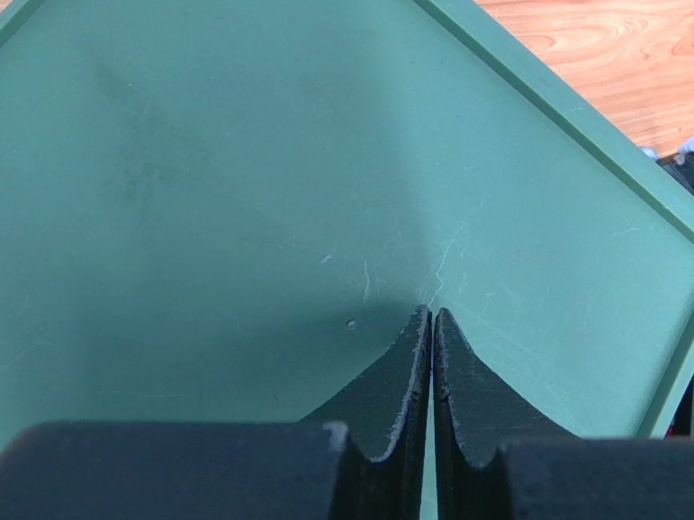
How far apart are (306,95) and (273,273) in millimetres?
46

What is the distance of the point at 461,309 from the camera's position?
15.5 cm

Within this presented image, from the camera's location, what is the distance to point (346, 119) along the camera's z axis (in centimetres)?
15.2

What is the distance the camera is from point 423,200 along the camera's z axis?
155 mm

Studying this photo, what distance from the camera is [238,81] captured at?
0.147 m

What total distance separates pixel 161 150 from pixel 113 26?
30mm

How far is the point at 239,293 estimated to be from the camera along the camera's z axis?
14.4cm

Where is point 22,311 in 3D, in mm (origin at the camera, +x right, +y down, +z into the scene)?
(-68, 11, 135)

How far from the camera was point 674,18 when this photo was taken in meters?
0.443

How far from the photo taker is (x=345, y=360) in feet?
0.484

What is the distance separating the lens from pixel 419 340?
12.0 centimetres

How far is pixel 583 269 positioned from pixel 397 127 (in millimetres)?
68

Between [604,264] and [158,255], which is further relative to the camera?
[604,264]

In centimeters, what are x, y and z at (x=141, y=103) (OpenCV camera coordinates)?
(-4.7, -3.6, 14.2)

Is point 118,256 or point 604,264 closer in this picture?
point 118,256

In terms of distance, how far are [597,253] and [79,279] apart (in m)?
0.135
